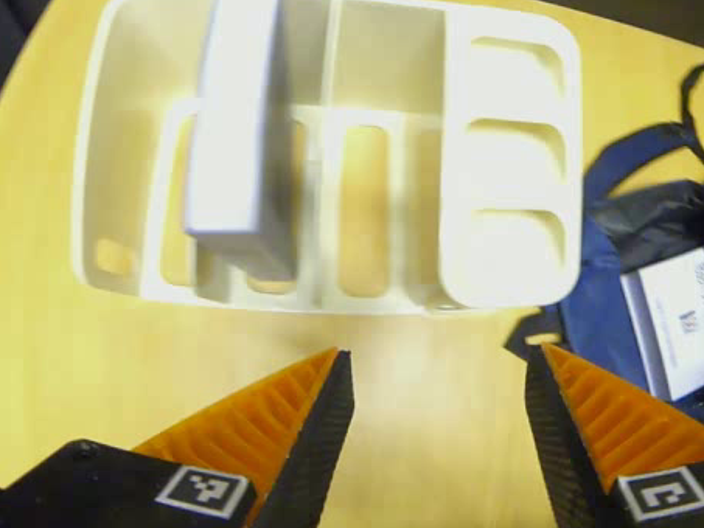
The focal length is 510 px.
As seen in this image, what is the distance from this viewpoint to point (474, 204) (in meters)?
0.300

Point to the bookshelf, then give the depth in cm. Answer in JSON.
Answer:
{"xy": [508, 194], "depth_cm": 30.2}

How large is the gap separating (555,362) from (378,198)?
0.323 m

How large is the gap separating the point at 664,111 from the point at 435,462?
1.714ft

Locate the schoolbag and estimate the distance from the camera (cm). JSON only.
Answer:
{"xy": [609, 303], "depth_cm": 42.3}

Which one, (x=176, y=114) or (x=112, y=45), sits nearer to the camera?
(x=112, y=45)

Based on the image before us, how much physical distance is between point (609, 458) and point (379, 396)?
1.105 ft

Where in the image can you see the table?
(42, 365)

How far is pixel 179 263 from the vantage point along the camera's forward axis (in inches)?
16.52

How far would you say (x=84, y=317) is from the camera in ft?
1.308

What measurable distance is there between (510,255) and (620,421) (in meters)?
0.218

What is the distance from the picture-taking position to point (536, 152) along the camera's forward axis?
30.4 centimetres

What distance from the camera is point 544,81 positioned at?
0.982ft

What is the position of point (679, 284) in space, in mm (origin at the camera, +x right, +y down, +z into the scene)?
(314, 41, 408)

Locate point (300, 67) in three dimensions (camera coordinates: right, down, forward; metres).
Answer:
(-0.047, -0.178, 0.372)

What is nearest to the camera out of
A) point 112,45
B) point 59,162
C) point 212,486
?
point 212,486

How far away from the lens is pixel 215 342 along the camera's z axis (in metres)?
0.411

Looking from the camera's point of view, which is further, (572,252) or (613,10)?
(613,10)

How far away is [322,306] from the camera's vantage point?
426 mm

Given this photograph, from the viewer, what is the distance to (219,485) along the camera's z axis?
86mm
